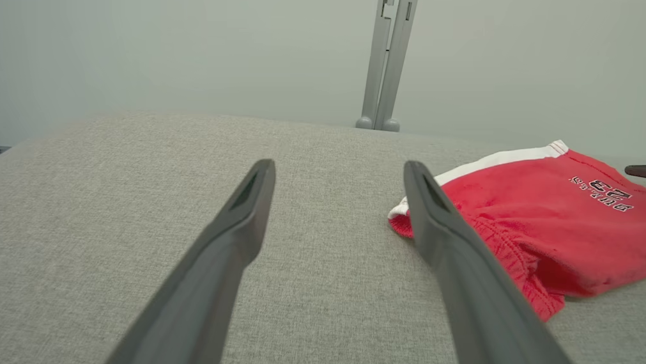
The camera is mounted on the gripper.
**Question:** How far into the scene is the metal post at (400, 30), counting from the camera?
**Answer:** 62.5 cm

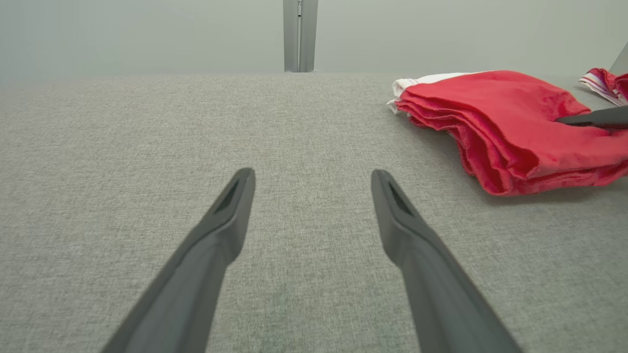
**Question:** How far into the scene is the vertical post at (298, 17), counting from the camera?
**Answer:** 61.8 cm

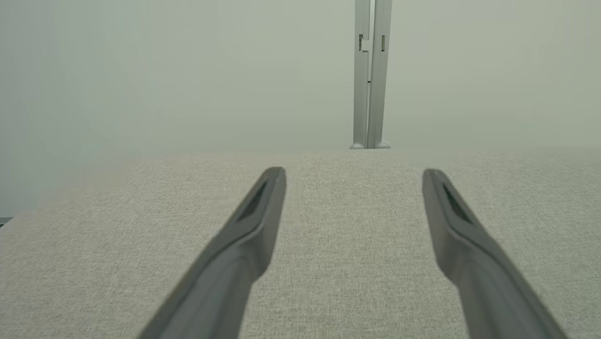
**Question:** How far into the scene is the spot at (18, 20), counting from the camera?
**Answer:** 74.0 cm

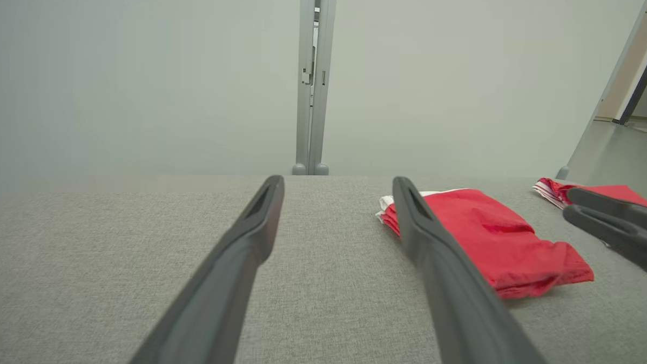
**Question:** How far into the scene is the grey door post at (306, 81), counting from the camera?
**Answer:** 66.7 cm

